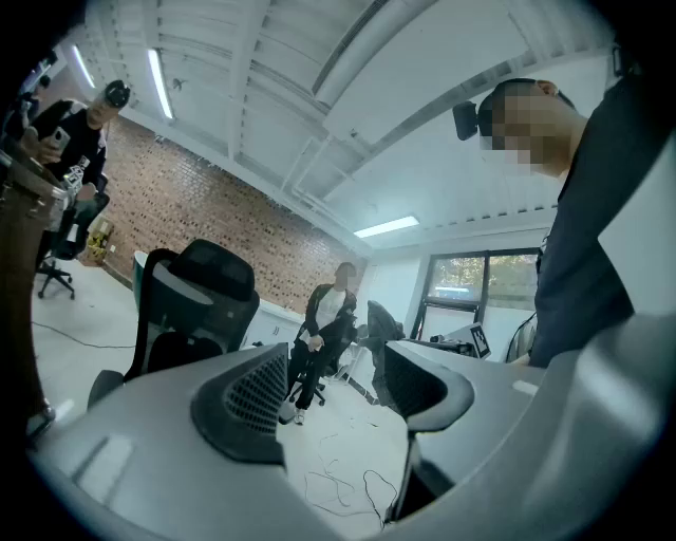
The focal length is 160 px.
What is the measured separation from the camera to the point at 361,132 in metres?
1.154

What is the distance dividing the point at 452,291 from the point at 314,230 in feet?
8.745

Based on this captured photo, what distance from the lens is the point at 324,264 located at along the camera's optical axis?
3.172 m

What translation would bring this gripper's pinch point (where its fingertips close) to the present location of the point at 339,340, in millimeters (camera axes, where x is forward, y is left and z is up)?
(1297, 2, -605)

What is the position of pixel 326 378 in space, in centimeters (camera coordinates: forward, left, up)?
(236.6, 20.1, -182.7)

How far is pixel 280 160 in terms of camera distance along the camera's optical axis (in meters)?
2.217

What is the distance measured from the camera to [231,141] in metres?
1.765

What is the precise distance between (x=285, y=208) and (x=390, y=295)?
246.8cm

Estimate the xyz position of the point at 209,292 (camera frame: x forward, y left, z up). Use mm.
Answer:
(560, 541, -94)

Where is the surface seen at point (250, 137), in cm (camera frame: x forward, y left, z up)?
(186.7, 136.4, 205.0)

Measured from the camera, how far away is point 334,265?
3.292 metres

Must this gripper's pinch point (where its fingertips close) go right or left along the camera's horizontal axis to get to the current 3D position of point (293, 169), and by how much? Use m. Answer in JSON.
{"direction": "left", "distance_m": 0.614}

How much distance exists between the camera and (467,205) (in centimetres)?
171.8

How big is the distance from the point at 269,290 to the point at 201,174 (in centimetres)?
231.4

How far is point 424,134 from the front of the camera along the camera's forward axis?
3.566ft

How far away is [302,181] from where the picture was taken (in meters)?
2.495

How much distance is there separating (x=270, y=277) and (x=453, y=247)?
3.155m

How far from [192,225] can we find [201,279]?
7.699ft

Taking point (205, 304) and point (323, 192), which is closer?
point (205, 304)

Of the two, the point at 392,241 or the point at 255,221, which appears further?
the point at 392,241

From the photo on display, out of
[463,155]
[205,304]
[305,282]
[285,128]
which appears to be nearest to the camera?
[205,304]

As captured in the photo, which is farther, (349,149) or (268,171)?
(268,171)

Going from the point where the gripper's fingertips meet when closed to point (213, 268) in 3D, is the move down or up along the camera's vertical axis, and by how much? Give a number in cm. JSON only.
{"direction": "up", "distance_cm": 5.7}

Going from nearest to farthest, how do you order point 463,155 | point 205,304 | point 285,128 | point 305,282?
point 205,304 → point 463,155 → point 285,128 → point 305,282

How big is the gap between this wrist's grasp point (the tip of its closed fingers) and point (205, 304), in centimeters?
71.7

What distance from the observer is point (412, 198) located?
2.042m

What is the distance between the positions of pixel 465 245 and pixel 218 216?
4.014 m
